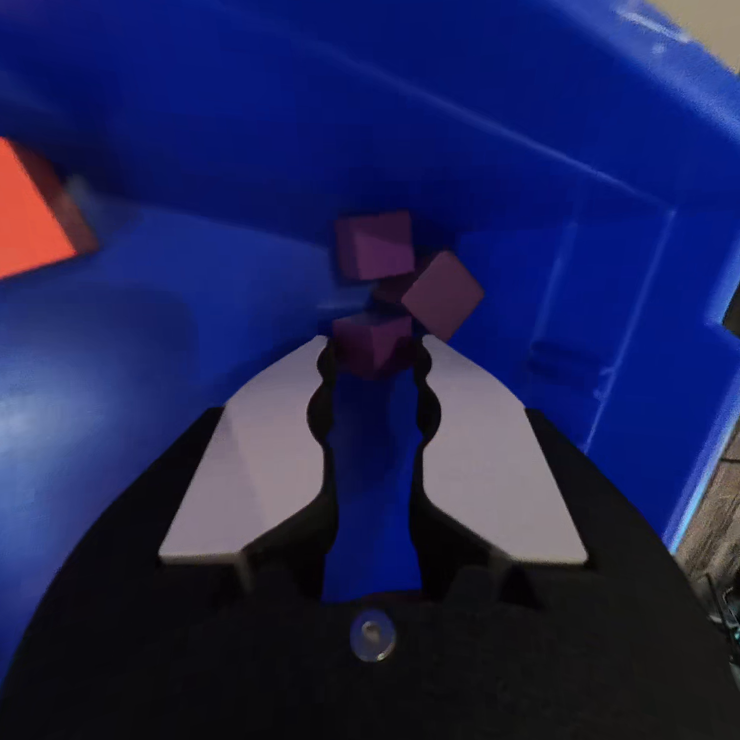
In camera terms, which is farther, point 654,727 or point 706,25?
point 706,25

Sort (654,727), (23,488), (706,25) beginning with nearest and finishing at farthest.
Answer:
1. (654,727)
2. (23,488)
3. (706,25)

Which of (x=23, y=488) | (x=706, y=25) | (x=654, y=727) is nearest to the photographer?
(x=654, y=727)

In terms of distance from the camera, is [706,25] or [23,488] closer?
[23,488]

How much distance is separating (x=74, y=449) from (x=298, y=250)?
0.333ft

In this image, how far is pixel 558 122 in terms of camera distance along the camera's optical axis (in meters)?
0.065

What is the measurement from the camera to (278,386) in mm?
101

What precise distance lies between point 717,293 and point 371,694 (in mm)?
103

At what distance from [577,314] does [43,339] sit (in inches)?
6.32

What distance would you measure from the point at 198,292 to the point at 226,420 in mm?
59

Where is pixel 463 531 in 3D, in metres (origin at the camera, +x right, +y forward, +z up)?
(0.016, 0.066, -0.028)

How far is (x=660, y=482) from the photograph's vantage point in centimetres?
9.2

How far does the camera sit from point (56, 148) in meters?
0.105

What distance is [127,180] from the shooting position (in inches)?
4.44

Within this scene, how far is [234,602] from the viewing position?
0.064 metres

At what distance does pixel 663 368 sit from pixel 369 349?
81mm

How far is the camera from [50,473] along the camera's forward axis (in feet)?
0.427

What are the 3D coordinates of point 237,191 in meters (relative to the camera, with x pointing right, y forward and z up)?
(-0.042, 0.123, 0.057)

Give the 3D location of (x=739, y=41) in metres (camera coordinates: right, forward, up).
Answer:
(0.175, 0.177, 0.155)

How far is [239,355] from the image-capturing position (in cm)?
14.1

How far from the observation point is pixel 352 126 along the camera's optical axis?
0.256 feet

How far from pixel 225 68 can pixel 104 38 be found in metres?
0.019
